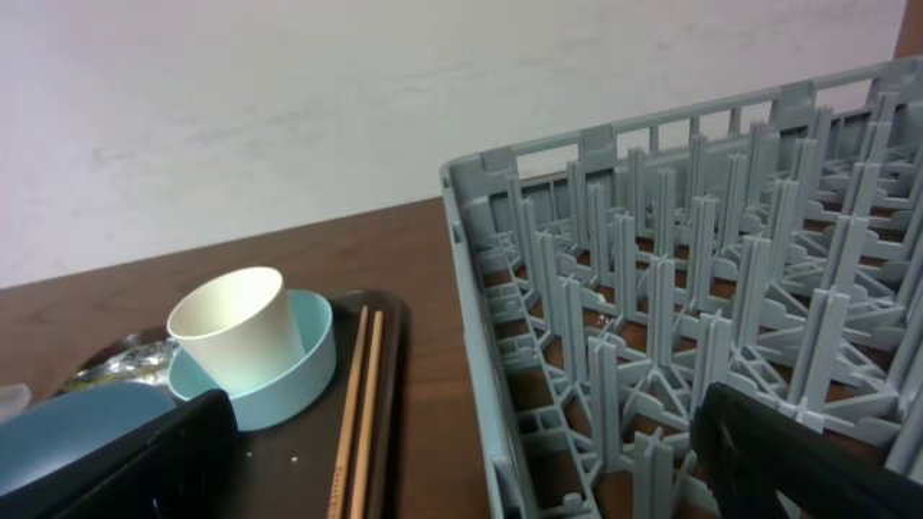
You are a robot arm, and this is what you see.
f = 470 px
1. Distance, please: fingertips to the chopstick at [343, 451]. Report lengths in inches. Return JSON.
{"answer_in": 8.9}
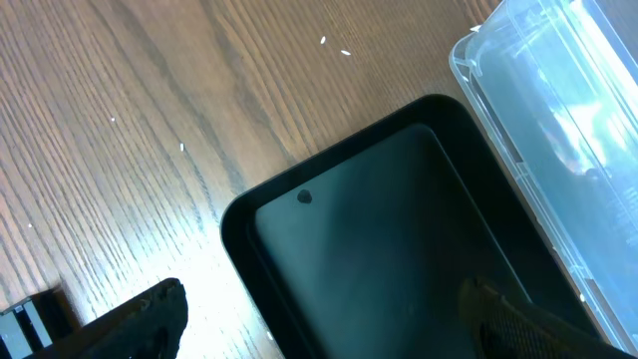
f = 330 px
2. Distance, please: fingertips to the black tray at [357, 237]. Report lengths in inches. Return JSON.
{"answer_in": 6.3}
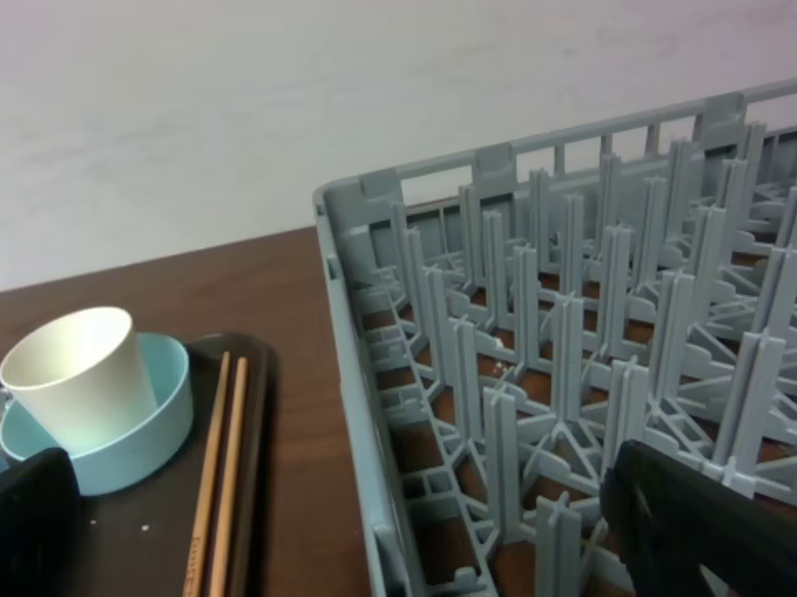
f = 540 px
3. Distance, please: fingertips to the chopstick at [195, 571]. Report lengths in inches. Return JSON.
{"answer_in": 8.3}
